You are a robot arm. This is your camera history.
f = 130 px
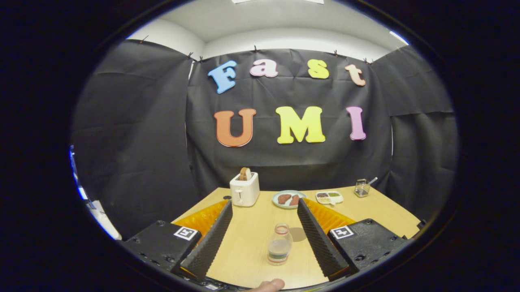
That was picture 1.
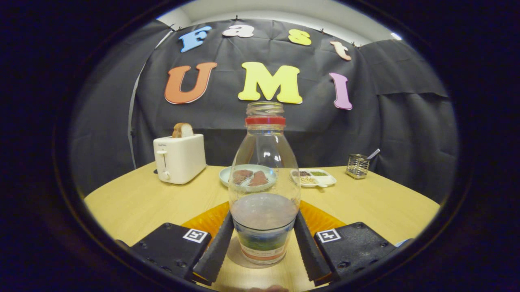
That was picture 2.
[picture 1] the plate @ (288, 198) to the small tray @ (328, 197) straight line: 24.5 centimetres.
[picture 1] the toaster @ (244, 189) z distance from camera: 63.9 centimetres.
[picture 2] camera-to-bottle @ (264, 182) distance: 8.7 centimetres.
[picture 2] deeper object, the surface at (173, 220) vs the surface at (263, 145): The surface at (173, 220).
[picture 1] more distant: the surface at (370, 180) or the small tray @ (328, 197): The surface at (370, 180).
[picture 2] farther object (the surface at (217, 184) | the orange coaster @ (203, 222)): The surface at (217, 184).
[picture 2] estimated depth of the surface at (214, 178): 43.5 centimetres.
